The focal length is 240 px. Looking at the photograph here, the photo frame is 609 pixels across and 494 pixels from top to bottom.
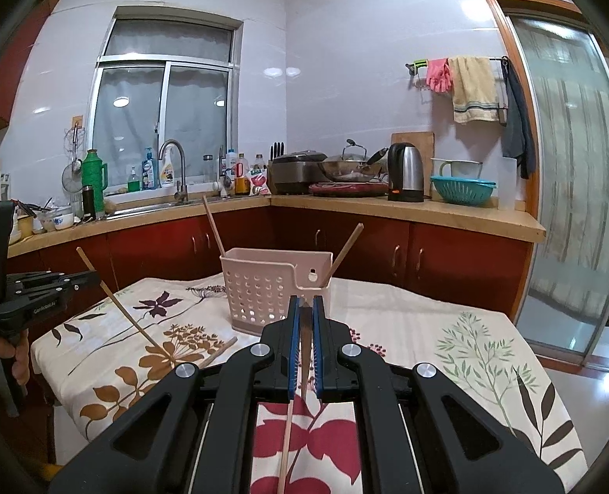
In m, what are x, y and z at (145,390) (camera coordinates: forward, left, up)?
(0.253, 0.238, -0.216)

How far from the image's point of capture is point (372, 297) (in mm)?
580

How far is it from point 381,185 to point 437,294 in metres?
0.62

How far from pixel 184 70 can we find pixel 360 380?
2084 millimetres

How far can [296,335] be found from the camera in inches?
3.50

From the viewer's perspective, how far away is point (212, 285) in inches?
26.35

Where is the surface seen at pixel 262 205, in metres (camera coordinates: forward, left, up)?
(1.156, 0.208, 0.206)

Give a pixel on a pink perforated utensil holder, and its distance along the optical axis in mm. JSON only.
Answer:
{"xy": [267, 289], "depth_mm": 383}

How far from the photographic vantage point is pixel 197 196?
142.7 centimetres

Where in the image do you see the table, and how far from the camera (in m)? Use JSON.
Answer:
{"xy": [481, 343], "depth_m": 0.326}

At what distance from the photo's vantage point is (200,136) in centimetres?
154.0

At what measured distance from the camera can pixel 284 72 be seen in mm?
1681

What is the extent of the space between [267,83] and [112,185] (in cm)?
141.3

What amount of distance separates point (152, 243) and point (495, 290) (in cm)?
119.7

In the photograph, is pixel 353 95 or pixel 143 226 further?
pixel 353 95

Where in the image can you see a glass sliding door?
(571,188)

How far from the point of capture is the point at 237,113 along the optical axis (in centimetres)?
152.5

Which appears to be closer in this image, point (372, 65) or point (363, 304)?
point (363, 304)

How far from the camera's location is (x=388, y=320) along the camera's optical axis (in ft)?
1.48

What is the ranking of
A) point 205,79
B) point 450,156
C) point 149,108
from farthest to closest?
1. point 205,79
2. point 149,108
3. point 450,156
